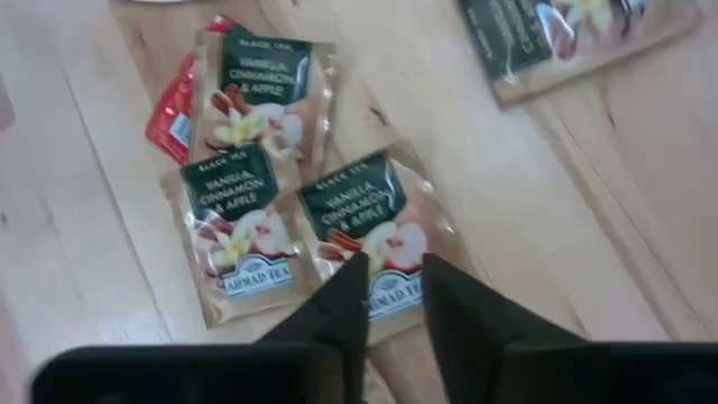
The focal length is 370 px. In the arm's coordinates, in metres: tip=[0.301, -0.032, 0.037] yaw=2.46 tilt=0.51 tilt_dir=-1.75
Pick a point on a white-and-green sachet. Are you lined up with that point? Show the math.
White-and-green sachet: pixel (387, 269)
Where the gripper would land: (414, 255)
Offset right in the image ≈ -0.012 m
Offset up in the image ≈ -0.006 m
Image right, in the arm's axes = (cos(yaw), sin(yaw)) = (cos(2.46), sin(2.46)) = (-0.777, 0.630)
Image up, in the arm's axes = (-sin(yaw), cos(yaw)) = (-0.630, -0.777)
Move = offset right · image right + offset up · image up = -0.012 · (-0.777, 0.630) + (-0.006) · (-0.630, -0.777) = (0.013, -0.003) m
New position = tip + move = (0.301, -0.032) + (0.013, -0.003) = (0.314, -0.035) m
Distance to move = √(0.013² + (-0.003)²) = 0.013 m
Lined up (within 0.02 m)? 0.013 < 0.02, so yes
